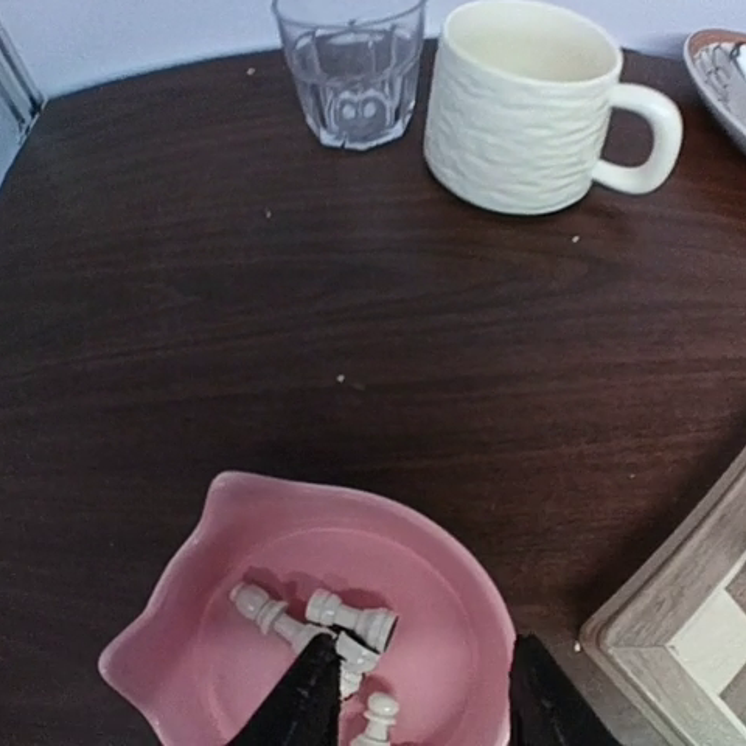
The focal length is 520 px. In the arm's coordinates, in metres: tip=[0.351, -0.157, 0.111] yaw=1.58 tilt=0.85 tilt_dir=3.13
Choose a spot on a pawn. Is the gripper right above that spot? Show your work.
Pawn: pixel (376, 720)
Where the gripper would land: (418, 637)
Error right in the image ≈ -0.014 m
Error up in the image ≈ -0.030 m
Image right, in the arm's axes = (cos(yaw), sin(yaw)) = (cos(1.58), sin(1.58)) = (-0.009, 1.000)
Image up, in the arm's axes = (-sin(yaw), cos(yaw)) = (-1.000, -0.009)
Move = error right × image right + error up × image up = -0.014 × (-0.009, 1.000) + (-0.030) × (-1.000, -0.009) = (0.030, -0.014) m
Goal = tip + move = (0.351, -0.157) + (0.030, -0.014) = (0.381, -0.171) m
Distance to move = √(0.030² + (-0.014)²) = 0.033 m
Lined up (within 0.02 m)? 0.033 ≥ 0.02, so no
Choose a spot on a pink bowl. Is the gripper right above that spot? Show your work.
Pink bowl: pixel (221, 513)
Where the gripper would land: (418, 637)
Error right in the image ≈ -0.066 m
Error up in the image ≈ 0.038 m
Image right, in the arm's axes = (cos(yaw), sin(yaw)) = (cos(1.58), sin(1.58)) = (-0.009, 1.000)
Image up, in the arm's axes = (-sin(yaw), cos(yaw)) = (-1.000, -0.009)
Move = error right × image right + error up × image up = -0.066 × (-0.009, 1.000) + 0.038 × (-1.000, -0.009) = (-0.037, -0.066) m
Goal = tip + move = (0.351, -0.157) + (-0.037, -0.066) = (0.314, -0.223) m
Distance to move = √((-0.037)² + (-0.066)²) = 0.076 m
Lined up (within 0.02 m)? 0.076 ≥ 0.02, so no
